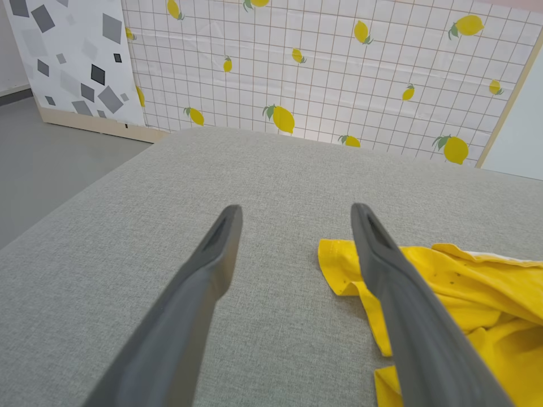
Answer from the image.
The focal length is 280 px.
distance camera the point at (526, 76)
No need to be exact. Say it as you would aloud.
Six hundred eighty-three millimetres.
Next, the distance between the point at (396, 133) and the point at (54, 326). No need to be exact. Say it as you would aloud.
Nine hundred twenty-seven millimetres.
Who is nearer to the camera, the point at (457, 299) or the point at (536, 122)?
The point at (457, 299).
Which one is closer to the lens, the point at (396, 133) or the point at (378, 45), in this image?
The point at (378, 45).
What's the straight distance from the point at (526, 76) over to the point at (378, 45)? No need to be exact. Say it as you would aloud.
Four hundred eighteen millimetres.
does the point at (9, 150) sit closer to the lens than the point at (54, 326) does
Nope.
